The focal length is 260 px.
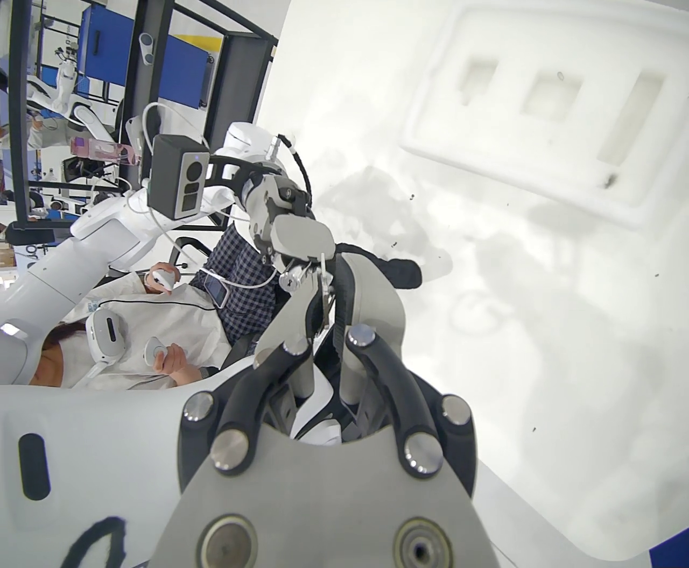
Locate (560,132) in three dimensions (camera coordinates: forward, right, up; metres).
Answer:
(0.268, 0.250, 0.163)

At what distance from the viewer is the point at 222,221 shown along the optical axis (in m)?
1.166

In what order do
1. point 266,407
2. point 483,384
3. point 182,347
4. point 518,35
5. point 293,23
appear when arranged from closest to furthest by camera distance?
1. point 266,407
2. point 518,35
3. point 483,384
4. point 293,23
5. point 182,347

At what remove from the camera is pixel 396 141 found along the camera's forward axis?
16.53 inches

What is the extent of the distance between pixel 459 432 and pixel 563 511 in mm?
480

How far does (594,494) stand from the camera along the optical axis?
29.7cm

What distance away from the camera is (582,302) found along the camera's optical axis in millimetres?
296

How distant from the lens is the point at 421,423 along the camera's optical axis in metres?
0.063

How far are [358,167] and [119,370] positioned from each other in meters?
0.830

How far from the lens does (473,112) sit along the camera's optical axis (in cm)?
31.9

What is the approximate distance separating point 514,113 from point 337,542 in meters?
0.410

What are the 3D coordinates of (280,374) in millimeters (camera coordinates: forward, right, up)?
(76, -17, -29)

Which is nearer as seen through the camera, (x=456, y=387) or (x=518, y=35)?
(x=518, y=35)

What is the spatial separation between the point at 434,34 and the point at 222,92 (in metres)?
1.078

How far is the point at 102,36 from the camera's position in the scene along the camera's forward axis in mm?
1206

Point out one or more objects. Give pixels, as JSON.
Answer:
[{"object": "small silver key", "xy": [325, 293]}]

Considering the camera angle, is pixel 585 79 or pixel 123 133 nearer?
pixel 585 79

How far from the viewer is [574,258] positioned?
0.297m
